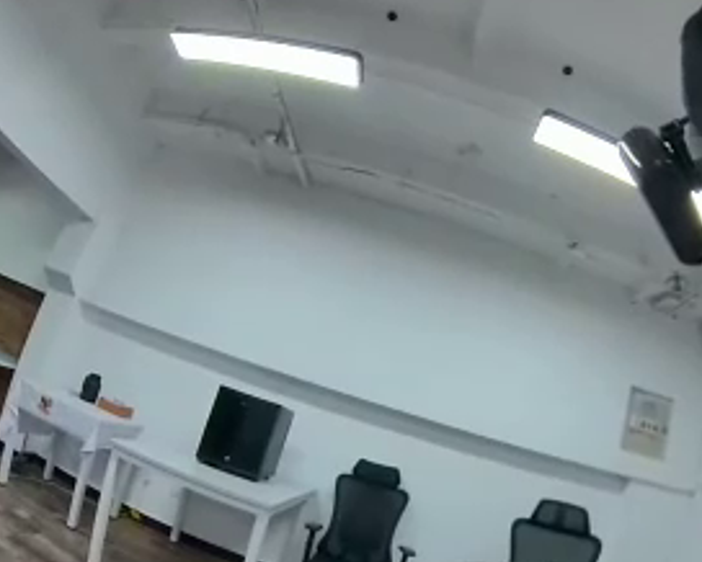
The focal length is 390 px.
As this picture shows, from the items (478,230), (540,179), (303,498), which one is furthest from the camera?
(478,230)

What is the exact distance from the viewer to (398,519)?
226.0 centimetres

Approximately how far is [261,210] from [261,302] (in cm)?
84.3

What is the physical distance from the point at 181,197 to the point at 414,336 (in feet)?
8.05

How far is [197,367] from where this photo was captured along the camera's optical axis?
3.11 m

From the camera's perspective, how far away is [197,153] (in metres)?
3.91

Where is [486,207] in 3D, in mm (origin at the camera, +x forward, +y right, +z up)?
(2759, 953, 565)

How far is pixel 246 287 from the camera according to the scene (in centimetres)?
323.5

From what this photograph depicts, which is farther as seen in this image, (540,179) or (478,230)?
(478,230)

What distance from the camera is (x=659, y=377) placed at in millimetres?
2456

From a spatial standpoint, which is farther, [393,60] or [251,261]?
[251,261]

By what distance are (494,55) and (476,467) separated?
8.984ft

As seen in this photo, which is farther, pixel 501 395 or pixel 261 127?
pixel 261 127

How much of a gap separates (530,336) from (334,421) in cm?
163.8

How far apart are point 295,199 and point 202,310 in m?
1.18

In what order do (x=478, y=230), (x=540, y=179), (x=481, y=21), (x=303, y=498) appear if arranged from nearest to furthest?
(x=481, y=21) < (x=303, y=498) < (x=540, y=179) < (x=478, y=230)

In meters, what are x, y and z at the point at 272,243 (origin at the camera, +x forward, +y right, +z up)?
(3.362, -0.643, 0.309)

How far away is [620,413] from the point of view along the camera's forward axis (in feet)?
7.86

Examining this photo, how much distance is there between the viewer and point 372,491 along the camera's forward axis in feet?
7.83

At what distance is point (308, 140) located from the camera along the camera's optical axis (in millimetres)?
3181

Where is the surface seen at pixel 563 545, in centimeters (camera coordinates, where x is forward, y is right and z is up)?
(149.4, 104.3, -136.8)

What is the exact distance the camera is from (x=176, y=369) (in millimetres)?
3126

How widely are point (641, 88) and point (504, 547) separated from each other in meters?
3.18
